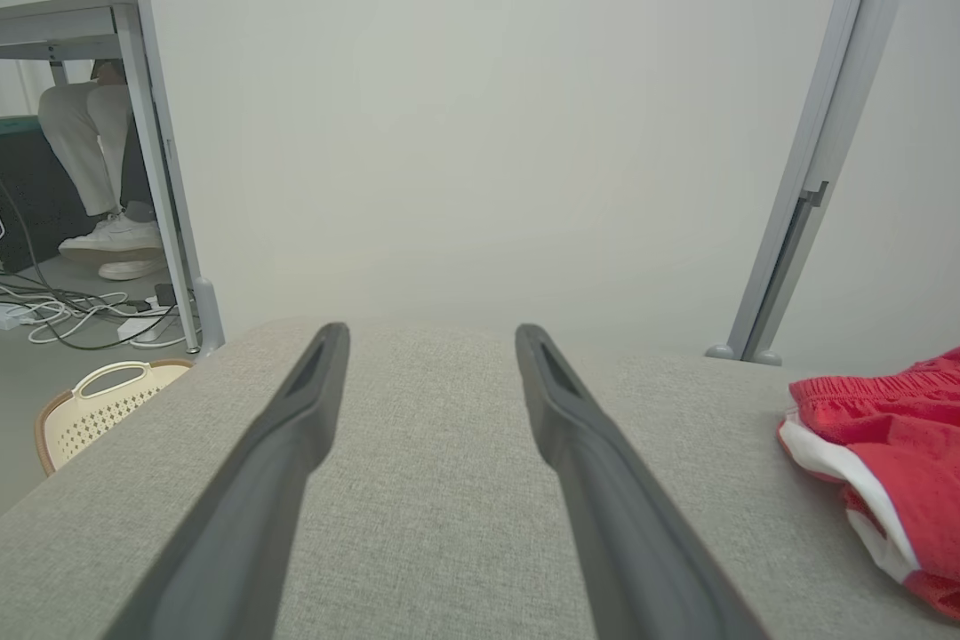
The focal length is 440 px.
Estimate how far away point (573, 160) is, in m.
0.624
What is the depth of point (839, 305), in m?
0.619
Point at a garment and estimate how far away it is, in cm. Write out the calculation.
Pixel: (84, 109)
Opposite edges: (78, 190), (87, 83)
Size in pixels = √((87 − 78)² + (190 − 83)²) = 107 px
True size ≈ 39.9 cm
Distance from the camera = focal length × true size / size in pixels = 440 × 39.9 / 107 = 164.1 cm
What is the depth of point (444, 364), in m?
0.390
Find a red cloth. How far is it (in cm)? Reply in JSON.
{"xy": [854, 410], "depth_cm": 25.6}
